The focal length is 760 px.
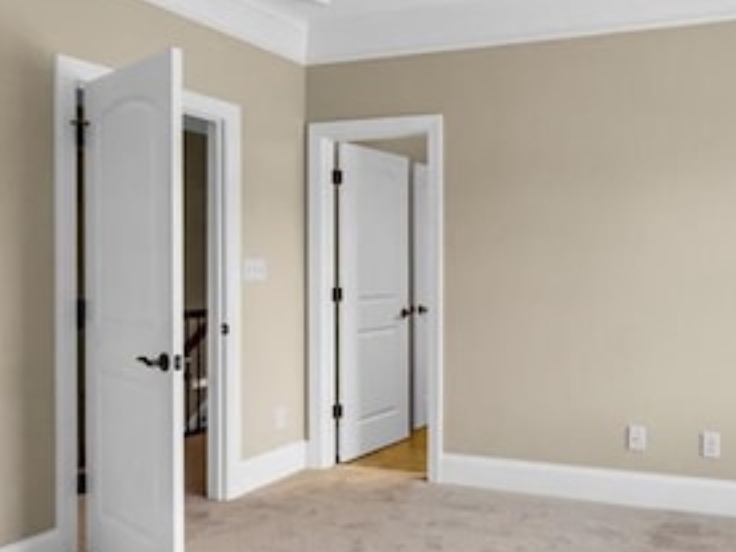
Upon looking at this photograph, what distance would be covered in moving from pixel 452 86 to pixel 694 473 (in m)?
2.49

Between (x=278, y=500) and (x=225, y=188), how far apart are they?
1669mm

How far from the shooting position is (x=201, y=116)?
421 centimetres

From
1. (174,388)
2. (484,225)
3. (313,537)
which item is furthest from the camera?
(484,225)

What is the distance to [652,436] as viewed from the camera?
3.67 m

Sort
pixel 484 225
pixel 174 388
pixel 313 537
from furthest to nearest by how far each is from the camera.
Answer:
pixel 484 225, pixel 313 537, pixel 174 388

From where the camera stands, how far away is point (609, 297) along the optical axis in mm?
3804

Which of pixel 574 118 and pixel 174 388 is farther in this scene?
pixel 574 118

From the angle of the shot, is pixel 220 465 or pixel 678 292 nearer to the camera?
pixel 678 292

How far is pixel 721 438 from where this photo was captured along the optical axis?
3475 mm

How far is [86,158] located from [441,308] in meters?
1.87

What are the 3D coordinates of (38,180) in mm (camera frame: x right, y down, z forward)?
(-1255, -383, 3433)

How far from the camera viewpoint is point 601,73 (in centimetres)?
383

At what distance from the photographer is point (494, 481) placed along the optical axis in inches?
162

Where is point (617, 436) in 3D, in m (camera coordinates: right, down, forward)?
(1.30, 0.84, 3.77)

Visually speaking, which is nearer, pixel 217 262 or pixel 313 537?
pixel 313 537

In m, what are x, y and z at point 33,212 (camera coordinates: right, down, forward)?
(-1.27, -0.25, 3.41)

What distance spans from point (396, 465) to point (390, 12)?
271cm

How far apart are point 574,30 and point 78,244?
2.60m

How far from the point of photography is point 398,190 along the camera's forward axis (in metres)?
5.44

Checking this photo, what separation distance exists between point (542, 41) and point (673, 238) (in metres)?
1.29

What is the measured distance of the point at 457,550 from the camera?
3281mm

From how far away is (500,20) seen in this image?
4.08 meters
